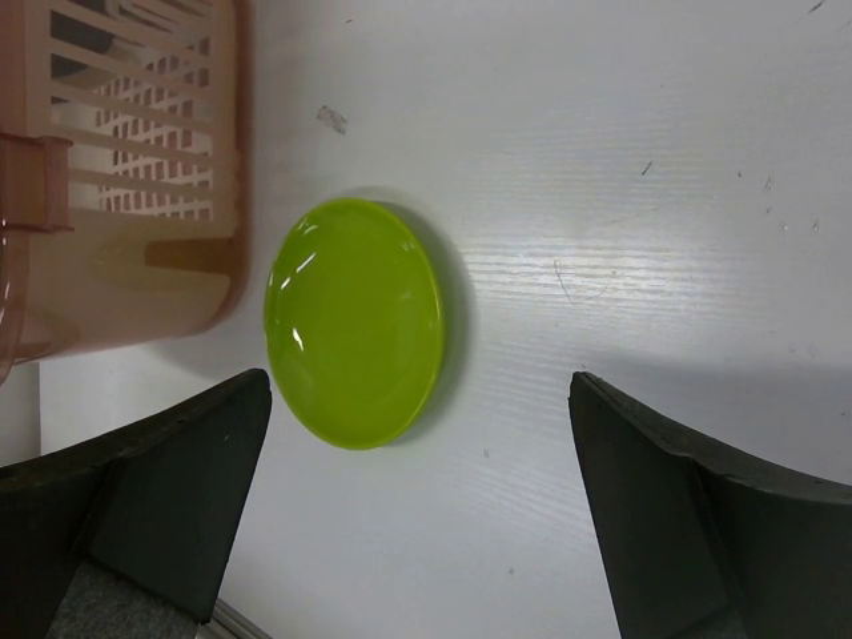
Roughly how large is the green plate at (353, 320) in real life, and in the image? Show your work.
Real span ≈ 14.8 cm
Edges: (338, 199), (370, 447)
Span in the image = √((370 − 338)² + (447 − 199)²) = 250 px
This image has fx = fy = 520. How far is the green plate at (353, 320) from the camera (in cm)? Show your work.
Depth = focal length × real span ÷ span in the image = 520 × 14.8 ÷ 250 = 30.8 cm
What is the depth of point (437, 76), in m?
0.287
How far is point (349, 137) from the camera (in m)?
0.328
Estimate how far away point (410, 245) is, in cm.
28.5
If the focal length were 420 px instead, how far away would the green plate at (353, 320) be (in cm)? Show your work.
Depth = focal length × real span ÷ span in the image = 420 × 14.8 ÷ 250 = 24.9 cm
